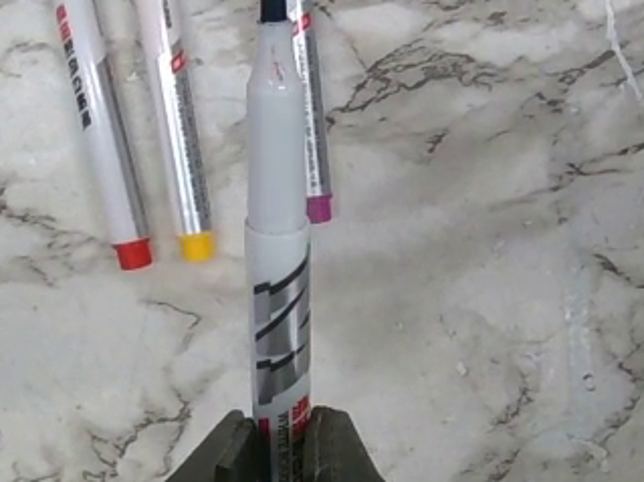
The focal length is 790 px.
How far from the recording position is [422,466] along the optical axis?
23.8 cm

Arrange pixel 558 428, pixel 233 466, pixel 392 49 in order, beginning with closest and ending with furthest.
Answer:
pixel 233 466 < pixel 392 49 < pixel 558 428

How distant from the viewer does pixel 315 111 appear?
213mm

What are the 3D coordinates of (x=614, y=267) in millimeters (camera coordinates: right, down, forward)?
(87, 8, 234)

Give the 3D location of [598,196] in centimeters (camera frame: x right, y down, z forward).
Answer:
(8.0, -1.2, 23.1)

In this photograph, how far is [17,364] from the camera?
0.222m

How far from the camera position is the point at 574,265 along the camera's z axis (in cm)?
23.3

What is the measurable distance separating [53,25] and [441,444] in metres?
0.160

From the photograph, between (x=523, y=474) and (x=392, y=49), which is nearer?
(x=392, y=49)

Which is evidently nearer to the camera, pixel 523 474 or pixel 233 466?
pixel 233 466

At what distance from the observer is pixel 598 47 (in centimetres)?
22.5

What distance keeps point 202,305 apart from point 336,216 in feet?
0.149

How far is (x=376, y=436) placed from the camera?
0.771 ft

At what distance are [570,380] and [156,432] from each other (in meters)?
0.126

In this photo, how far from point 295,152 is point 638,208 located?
0.500ft

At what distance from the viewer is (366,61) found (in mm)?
220

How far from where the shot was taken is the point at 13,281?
0.219 meters

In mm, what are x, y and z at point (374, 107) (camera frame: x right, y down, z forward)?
(14, -36, 222)

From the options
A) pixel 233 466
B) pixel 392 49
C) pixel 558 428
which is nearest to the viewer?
pixel 233 466

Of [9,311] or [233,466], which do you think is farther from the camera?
[9,311]

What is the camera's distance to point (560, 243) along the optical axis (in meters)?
0.232

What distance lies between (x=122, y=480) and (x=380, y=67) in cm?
14.0

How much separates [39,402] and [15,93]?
0.086m
